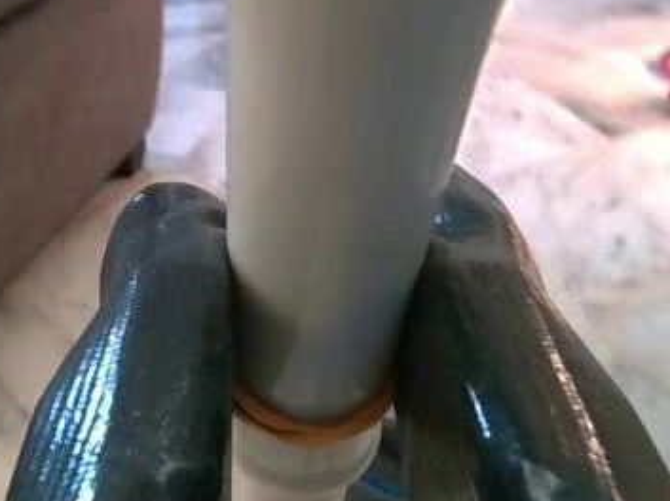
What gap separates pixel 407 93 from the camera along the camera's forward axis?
0.204ft

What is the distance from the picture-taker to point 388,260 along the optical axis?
74mm

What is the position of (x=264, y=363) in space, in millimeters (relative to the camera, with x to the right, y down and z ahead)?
(-8, 12, 86)

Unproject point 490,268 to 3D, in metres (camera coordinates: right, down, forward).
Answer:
(0.015, 0.002, 0.079)

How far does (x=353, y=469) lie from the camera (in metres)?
0.100

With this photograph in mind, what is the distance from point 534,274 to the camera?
82 mm

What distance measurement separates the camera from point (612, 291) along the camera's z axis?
1244mm

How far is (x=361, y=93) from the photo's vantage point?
6.1 cm

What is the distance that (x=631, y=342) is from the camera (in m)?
1.159

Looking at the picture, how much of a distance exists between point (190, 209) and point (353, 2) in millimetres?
37

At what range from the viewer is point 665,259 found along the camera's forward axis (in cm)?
130.4

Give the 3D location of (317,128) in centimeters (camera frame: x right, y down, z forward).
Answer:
(-0.1, -1.0, 6.3)

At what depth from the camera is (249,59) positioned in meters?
0.062
